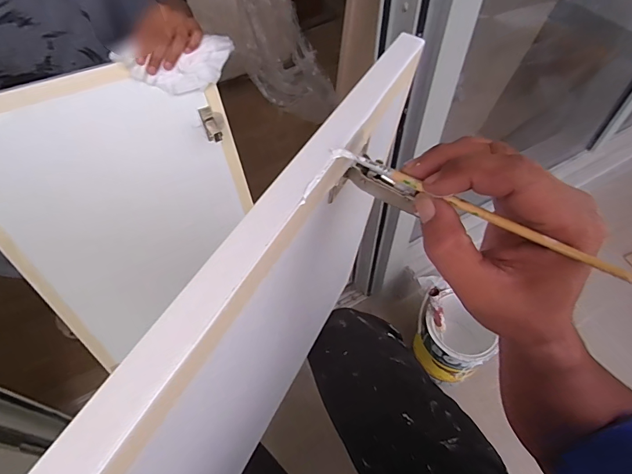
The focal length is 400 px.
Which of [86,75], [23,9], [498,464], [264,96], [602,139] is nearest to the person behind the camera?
[498,464]

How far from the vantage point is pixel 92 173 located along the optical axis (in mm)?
717

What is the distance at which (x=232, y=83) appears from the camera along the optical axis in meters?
1.525

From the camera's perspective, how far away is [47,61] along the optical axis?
793mm

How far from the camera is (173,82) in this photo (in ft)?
2.199

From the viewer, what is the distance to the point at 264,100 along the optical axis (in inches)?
61.85

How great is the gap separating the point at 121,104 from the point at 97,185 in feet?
0.524

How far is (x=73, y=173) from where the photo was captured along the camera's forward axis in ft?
2.303

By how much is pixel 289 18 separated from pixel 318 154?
1.425 m

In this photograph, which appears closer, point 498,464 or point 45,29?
point 498,464

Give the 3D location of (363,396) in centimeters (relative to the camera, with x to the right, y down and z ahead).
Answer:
(6.8, 22.7, 56.4)

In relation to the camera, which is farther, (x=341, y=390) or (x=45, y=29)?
(x=45, y=29)

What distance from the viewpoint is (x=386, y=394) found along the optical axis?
554mm

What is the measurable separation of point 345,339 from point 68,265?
0.545 m

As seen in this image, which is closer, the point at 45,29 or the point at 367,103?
the point at 367,103

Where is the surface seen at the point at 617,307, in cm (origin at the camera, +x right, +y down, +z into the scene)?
(86.6, 20.3, 111.2)

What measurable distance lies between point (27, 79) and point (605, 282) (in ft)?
4.897

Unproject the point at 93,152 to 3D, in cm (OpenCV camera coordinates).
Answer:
(-38.3, -14.5, 69.8)

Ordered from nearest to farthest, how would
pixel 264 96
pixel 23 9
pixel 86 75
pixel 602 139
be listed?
1. pixel 86 75
2. pixel 23 9
3. pixel 602 139
4. pixel 264 96

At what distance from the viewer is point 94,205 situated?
74.8 centimetres

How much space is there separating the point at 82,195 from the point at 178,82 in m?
0.269

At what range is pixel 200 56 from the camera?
66.2 centimetres
